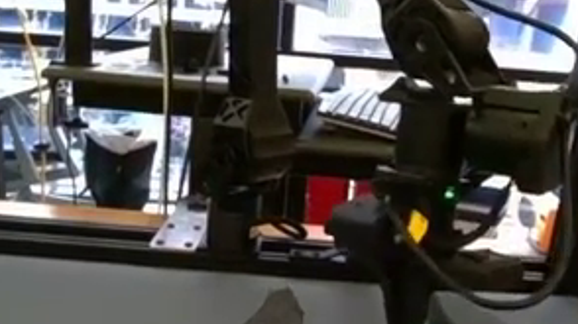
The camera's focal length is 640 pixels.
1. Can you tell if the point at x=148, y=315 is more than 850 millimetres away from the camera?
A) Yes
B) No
B)
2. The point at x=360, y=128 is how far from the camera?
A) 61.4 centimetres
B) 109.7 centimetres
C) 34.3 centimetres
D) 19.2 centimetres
B)
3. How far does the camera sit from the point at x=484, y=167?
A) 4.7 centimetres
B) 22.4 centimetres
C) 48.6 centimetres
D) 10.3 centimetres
C)
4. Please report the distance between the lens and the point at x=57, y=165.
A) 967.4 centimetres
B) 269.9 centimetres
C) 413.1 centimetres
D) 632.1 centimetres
B)
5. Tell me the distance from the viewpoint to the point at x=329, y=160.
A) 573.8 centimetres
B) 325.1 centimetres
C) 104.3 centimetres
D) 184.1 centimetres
C)
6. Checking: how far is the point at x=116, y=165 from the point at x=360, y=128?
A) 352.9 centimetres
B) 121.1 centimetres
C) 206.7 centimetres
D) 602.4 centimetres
C)
